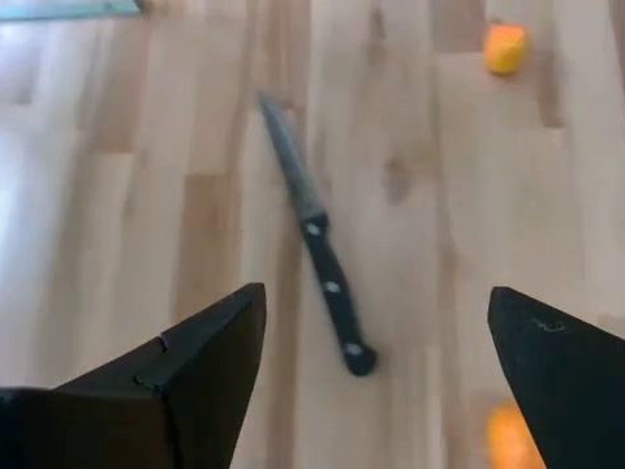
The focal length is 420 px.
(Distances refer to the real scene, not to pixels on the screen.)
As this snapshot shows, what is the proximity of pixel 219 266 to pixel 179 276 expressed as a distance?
0.028 meters

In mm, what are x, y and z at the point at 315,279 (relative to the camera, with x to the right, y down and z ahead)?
(3, 29, 274)

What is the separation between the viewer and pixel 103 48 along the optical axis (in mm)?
354

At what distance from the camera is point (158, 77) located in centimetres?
33.8

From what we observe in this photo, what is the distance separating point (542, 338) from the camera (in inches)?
3.12

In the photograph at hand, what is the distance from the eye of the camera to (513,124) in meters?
0.282

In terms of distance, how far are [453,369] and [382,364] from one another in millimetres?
43

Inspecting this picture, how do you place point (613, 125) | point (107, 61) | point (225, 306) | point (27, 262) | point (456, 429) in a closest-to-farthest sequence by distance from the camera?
1. point (225, 306)
2. point (456, 429)
3. point (613, 125)
4. point (27, 262)
5. point (107, 61)

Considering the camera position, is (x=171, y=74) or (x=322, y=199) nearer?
(x=322, y=199)

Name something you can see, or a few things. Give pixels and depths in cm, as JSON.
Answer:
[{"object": "knife", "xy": [315, 236], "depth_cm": 27.2}]

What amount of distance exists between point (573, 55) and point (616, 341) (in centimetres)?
29.5

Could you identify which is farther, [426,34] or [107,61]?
[107,61]

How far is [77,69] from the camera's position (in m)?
0.352

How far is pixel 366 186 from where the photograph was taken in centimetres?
28.6

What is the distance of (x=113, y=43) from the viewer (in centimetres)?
35.4

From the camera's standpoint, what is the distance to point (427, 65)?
30.4 cm

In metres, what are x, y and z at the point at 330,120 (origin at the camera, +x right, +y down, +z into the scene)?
(0.013, -0.082, 0.304)

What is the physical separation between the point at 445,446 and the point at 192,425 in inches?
8.43
